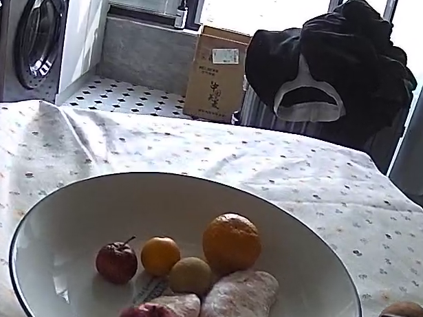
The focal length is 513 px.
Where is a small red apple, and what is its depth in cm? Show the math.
Location: (117, 262)
Endpoints: (107, 244), (127, 283)
Size in pixels = √((127 - 107)² + (283 - 244)²) = 44 px
Physical size ≈ 2.7 cm
Distance from the camera = focal length · physical size / size in pixels = 513 · 2.7 / 44 = 31.5 cm
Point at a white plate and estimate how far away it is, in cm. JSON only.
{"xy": [54, 240], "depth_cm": 30.8}
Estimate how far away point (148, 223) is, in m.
0.35
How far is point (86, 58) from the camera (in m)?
2.58
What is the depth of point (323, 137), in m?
1.25
